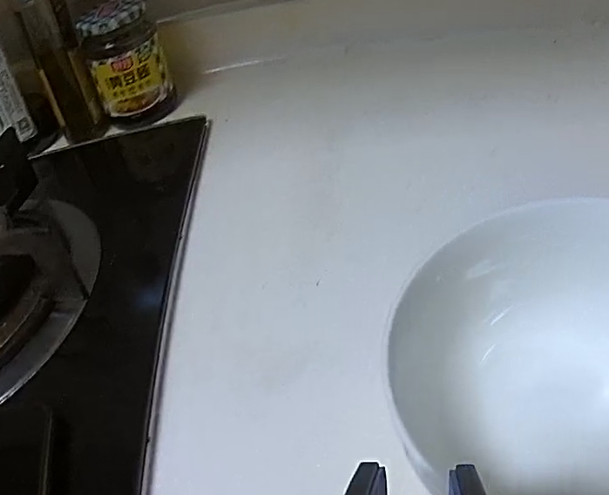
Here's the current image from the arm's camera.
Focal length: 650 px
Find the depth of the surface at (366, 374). 31.5 cm.
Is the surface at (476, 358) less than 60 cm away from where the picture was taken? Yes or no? Yes.
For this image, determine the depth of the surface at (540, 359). Roughly 26.7 cm from the viewpoint.
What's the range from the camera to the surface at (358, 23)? Depth: 55.9 cm.
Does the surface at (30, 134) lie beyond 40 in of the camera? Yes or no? No.
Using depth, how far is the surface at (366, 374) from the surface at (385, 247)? I get 9.1 cm.
